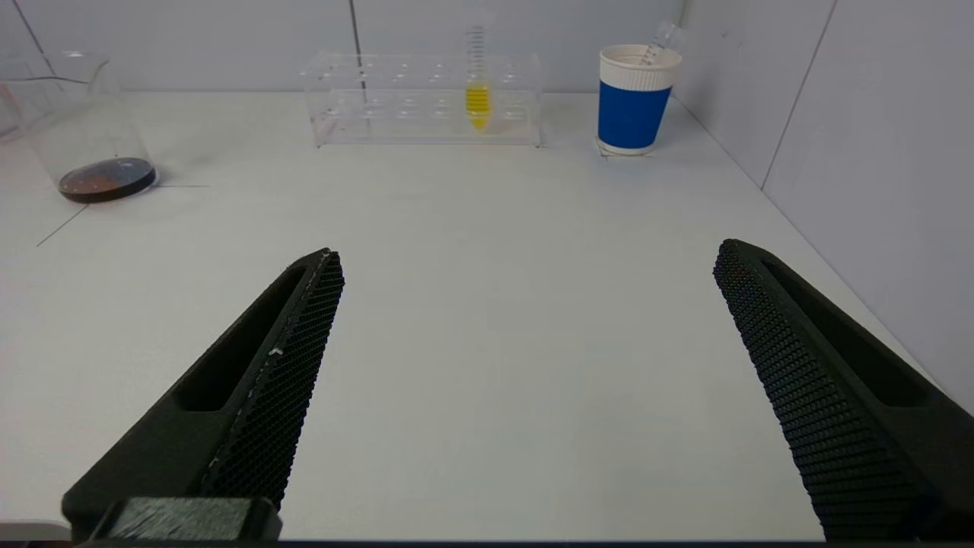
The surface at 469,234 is 0 millimeters above the work surface.
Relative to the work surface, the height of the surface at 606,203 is 0 millimeters.
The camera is 216 millimeters above the work surface.
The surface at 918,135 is 104 millimeters above the work surface.
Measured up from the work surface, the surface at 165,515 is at 156 millimeters.
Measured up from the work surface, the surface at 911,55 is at 139 millimeters.
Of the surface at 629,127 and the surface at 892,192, the surface at 629,127 is lower.
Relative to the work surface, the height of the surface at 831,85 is 104 millimeters.
